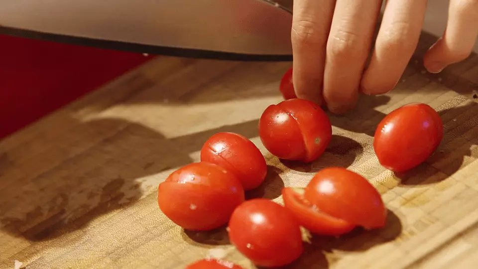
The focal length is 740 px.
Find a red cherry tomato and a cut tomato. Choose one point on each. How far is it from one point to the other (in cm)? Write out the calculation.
Red cherry tomato: at (199, 196), depth ≈ 28.6 cm
Cut tomato: at (313, 214), depth ≈ 27.8 cm
Gap in the image plane ≈ 4.4 cm
Depth gap = 28.6 - 27.8 = 0.8 cm
Distance = √(gap in the image plane² + depth gap²) = √(4.4² + 0.8²) = 4.5 cm
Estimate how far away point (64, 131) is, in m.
0.389
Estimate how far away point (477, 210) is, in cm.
28.1
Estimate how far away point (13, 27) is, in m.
0.340
